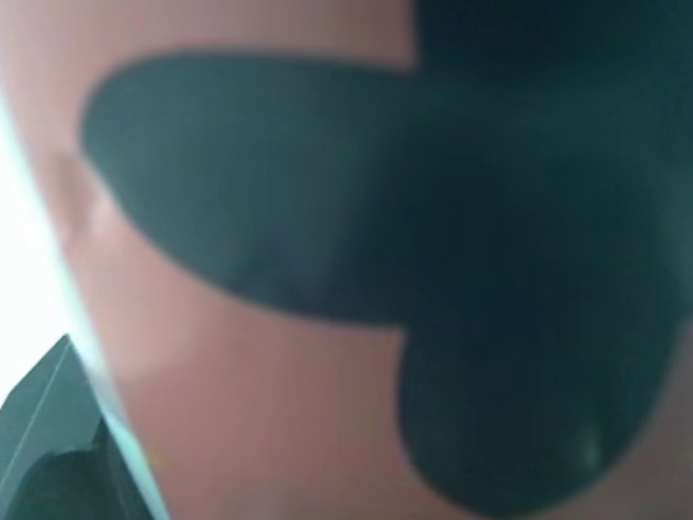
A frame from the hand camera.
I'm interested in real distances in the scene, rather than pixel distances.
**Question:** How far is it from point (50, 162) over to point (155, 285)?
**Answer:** 14 millimetres

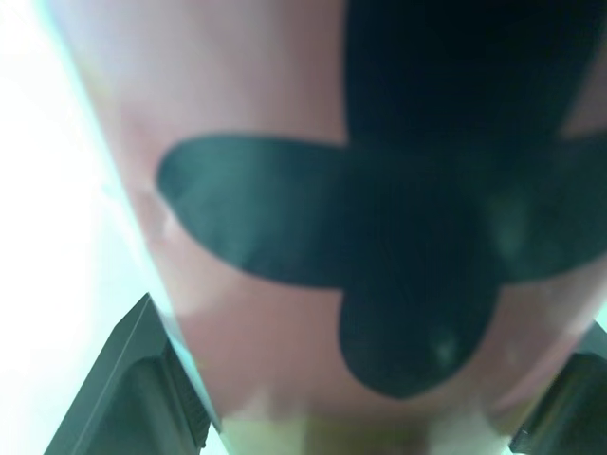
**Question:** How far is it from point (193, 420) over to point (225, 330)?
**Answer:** 19 millimetres

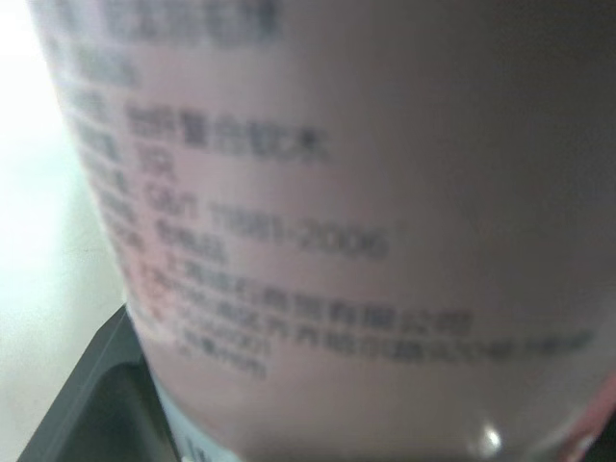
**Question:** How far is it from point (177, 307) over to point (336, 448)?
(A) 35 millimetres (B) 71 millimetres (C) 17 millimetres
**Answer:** A

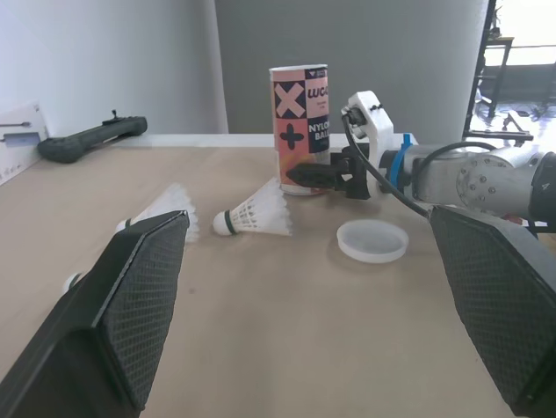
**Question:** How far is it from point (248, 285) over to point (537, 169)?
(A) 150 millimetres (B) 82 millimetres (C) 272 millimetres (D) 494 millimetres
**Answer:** C

